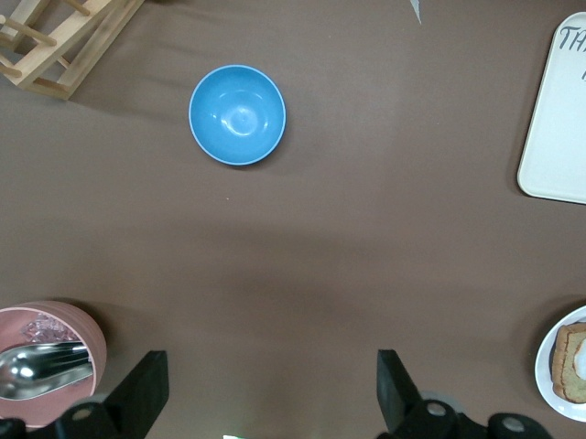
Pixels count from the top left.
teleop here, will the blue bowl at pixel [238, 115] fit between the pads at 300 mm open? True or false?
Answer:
true
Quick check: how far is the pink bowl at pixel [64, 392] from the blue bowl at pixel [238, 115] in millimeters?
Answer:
Approximately 533 mm.
